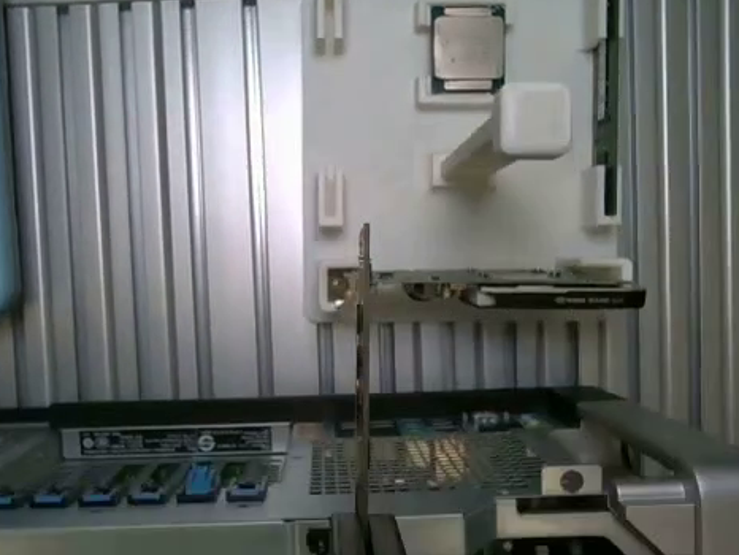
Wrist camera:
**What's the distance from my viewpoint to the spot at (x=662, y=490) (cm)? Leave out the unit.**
24.7

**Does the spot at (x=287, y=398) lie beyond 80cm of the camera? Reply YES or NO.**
NO

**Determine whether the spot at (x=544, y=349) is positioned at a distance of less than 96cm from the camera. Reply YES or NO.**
YES

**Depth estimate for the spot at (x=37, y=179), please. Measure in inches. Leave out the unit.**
15.1

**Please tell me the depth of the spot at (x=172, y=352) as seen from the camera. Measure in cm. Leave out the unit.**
39.2

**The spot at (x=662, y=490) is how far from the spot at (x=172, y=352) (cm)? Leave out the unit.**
28.3

